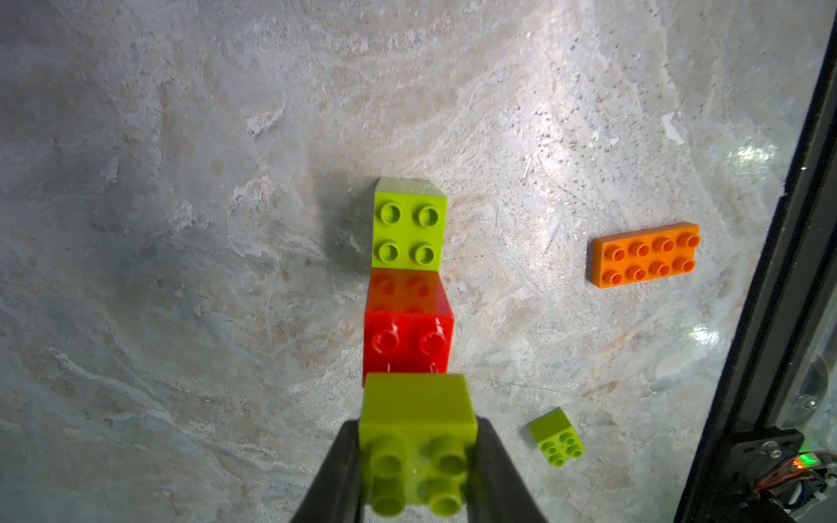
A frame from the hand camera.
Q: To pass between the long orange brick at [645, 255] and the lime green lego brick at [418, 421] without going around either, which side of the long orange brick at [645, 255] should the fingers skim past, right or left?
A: left
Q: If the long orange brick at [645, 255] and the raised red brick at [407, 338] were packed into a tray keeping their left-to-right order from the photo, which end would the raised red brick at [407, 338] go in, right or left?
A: left
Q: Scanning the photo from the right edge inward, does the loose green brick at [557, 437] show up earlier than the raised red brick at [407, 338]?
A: yes
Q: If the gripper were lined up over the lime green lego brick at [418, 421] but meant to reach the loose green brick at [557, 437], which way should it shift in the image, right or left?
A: right
